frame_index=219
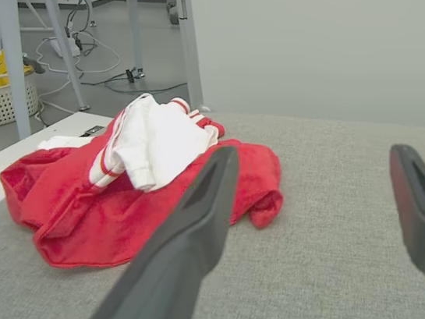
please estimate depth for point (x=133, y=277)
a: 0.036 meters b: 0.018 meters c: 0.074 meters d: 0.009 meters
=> c
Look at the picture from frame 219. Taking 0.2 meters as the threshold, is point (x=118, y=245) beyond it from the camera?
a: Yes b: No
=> a
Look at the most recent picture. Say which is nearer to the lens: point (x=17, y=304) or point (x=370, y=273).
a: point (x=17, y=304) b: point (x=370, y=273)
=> b
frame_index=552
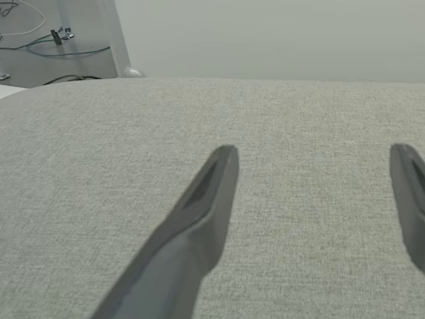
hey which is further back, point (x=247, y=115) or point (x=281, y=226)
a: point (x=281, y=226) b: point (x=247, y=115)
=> b
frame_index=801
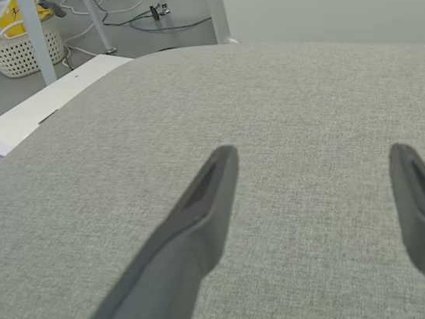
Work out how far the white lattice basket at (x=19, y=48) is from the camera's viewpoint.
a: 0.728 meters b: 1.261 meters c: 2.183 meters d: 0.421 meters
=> b
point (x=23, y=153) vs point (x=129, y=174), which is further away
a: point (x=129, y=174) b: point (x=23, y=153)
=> b
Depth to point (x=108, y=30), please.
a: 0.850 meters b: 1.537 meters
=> b
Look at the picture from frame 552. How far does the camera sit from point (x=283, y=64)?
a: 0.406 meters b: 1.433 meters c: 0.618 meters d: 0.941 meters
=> c
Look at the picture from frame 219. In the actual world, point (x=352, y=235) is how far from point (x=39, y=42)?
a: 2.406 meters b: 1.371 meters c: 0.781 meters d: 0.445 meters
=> a
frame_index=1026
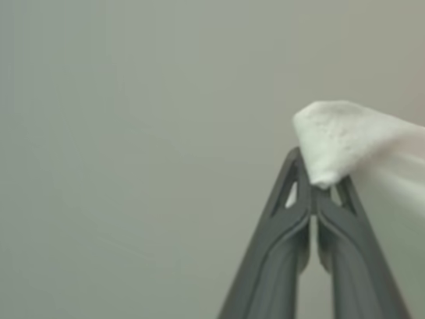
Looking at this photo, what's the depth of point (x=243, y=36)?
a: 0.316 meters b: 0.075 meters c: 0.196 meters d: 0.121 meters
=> a
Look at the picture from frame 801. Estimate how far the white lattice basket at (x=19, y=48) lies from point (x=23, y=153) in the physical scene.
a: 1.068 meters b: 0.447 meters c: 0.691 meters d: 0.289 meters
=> a
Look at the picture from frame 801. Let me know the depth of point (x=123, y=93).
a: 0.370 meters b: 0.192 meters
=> a
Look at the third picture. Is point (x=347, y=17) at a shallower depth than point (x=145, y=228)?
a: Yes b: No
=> b
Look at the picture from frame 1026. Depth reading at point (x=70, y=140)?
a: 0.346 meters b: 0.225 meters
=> a
